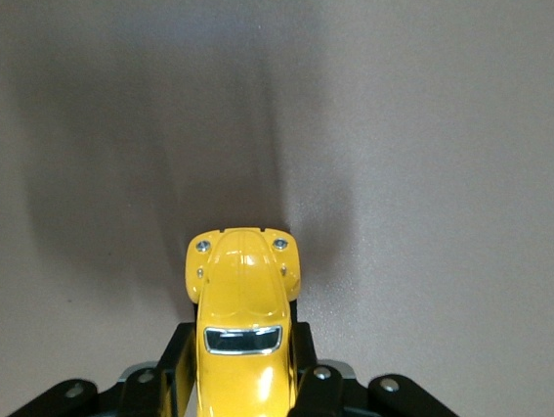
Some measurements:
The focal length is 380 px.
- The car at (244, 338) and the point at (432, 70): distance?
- Looks like 12.6 cm.
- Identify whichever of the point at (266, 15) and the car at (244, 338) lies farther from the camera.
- The point at (266, 15) sits farther back.
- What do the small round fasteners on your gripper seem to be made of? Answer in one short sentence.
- They seem to be made of metal.
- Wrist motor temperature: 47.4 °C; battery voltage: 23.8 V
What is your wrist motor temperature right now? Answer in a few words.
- 47.4 °C
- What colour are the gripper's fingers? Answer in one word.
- Black
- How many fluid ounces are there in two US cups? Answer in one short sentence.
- There are 16 US fluid ounces in two US cups.
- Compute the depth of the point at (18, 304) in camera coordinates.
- It's 16.5 cm away.
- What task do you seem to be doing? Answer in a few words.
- Gripping a toy car
